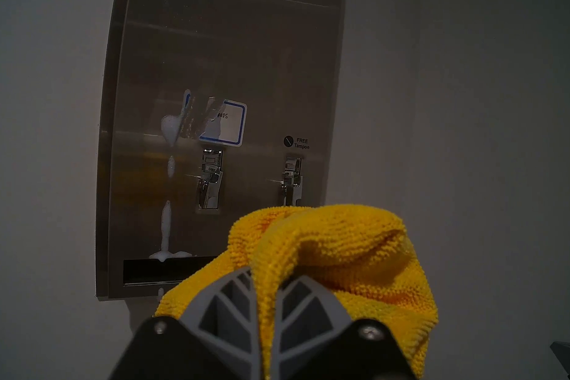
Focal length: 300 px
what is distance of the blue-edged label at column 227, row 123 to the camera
approximately 40.0 centimeters
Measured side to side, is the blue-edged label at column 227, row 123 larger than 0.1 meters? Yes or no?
no
